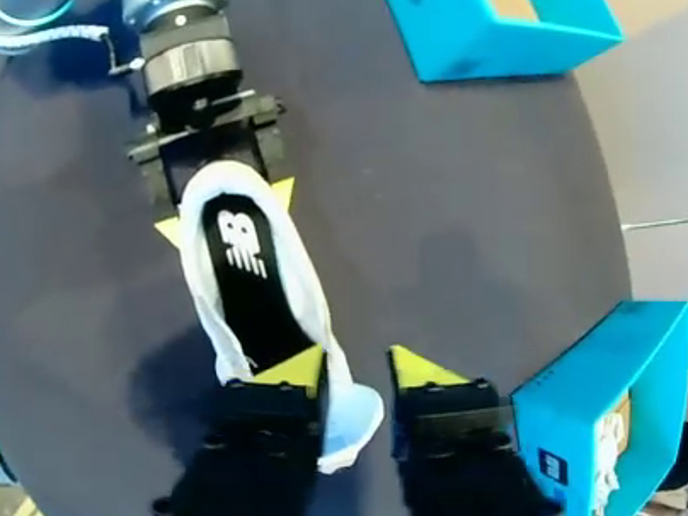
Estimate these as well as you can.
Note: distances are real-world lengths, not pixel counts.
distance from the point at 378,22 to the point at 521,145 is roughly 0.246 metres
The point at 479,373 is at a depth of 0.396 metres.
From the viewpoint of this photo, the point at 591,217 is 0.462 metres away.
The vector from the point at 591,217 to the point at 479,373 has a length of 0.307 metres.
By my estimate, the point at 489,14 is 0.244 metres from the camera.
